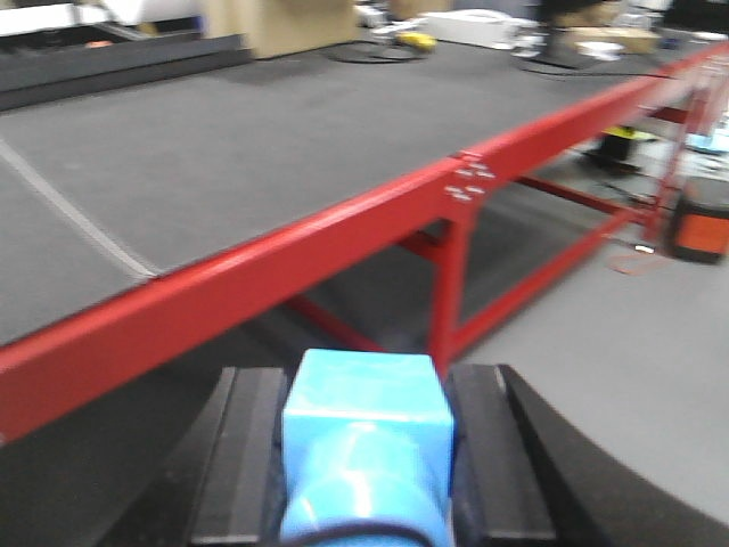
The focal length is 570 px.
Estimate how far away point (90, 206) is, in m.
0.807
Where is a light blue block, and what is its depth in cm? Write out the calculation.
Location: (366, 438)
Edges: (281, 447), (453, 447)
Size in pixels = 453 − 281 = 172 px
True size ≈ 3.1 cm
Distance from the camera = focal length × true size / size in pixels = 570 × 3.1 / 172 = 10.3 cm
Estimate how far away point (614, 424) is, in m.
2.083
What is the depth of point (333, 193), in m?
0.853
